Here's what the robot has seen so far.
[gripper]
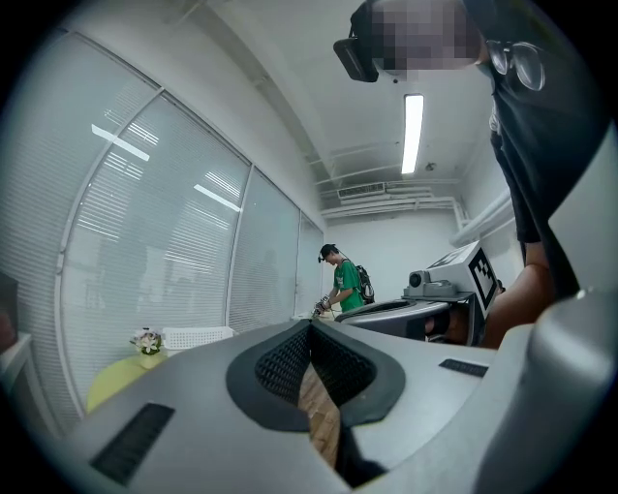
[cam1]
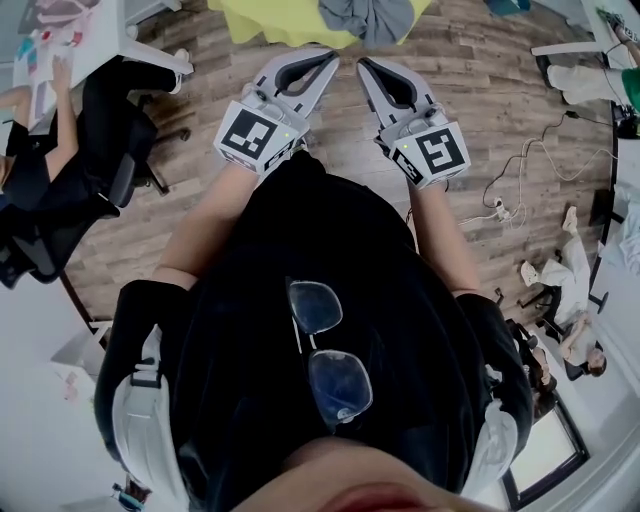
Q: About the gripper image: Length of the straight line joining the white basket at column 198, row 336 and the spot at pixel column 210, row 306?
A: Roughly 0.39 m.
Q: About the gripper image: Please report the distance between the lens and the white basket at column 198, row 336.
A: Roughly 0.58 m.
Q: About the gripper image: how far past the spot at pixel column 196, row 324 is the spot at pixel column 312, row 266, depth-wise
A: Roughly 1.79 m.
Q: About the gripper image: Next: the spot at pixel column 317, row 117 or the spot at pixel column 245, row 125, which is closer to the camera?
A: The spot at pixel column 245, row 125.
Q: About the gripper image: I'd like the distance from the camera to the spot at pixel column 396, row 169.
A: Roughly 2.49 m.
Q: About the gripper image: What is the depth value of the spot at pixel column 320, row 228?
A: Roughly 3.08 m.
